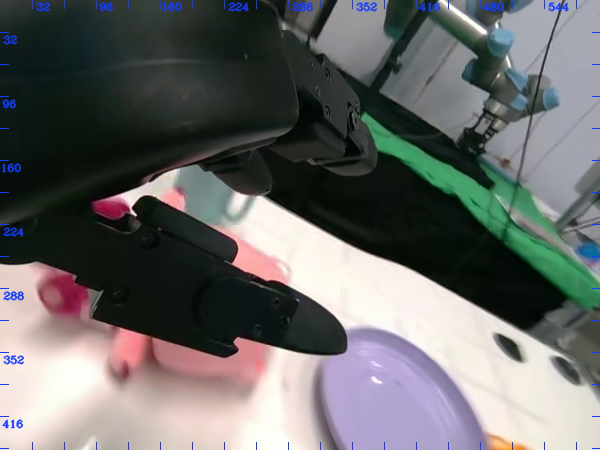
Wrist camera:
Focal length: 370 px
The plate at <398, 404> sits three hundred eighty-nine millimetres from the camera.
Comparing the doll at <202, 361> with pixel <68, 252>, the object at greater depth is the doll at <202, 361>.
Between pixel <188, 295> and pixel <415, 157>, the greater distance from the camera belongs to pixel <415, 157>.
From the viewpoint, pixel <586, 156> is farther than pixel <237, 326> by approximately one thousand six hundred fifty-eight millimetres.
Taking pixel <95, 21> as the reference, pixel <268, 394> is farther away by two hundred sixty-nine millimetres.
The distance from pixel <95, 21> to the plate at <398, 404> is four hundred twenty millimetres.
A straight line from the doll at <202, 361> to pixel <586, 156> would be two thousand ninety-three millimetres long.
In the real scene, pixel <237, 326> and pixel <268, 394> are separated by two hundred fifty-five millimetres, point to point.
